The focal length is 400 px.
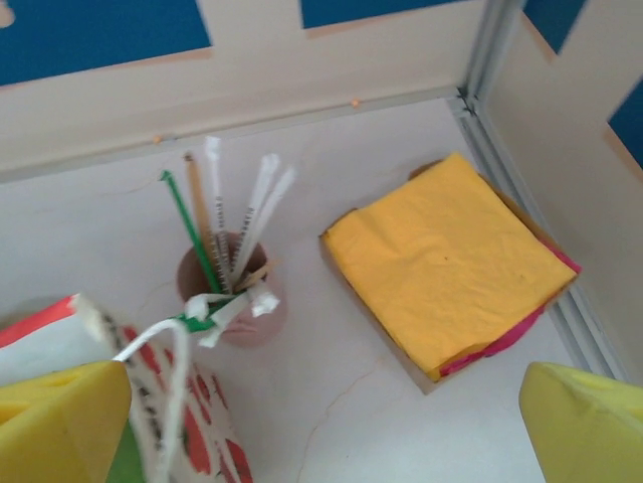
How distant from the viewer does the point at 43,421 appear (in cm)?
6.8

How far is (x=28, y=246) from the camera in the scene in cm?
55.6

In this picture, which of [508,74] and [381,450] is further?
[508,74]

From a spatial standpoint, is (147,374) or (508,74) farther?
(508,74)

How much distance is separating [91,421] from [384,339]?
398 millimetres

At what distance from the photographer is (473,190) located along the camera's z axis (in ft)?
1.553

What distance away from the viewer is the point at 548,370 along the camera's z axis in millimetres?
85

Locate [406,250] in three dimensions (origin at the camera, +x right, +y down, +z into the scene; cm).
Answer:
(10.0, 1.0, 45.3)

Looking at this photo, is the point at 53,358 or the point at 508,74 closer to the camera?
the point at 53,358

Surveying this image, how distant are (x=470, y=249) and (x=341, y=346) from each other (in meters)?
0.185

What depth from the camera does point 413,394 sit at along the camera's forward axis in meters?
0.424

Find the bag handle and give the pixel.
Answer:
(179, 362)

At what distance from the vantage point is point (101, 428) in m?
0.085

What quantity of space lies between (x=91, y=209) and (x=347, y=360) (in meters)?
0.429

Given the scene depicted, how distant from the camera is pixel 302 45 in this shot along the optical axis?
0.557 metres

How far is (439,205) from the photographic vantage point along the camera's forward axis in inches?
18.66

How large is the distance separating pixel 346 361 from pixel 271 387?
0.288ft

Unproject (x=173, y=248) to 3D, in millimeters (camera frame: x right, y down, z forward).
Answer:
(-199, 9, 535)
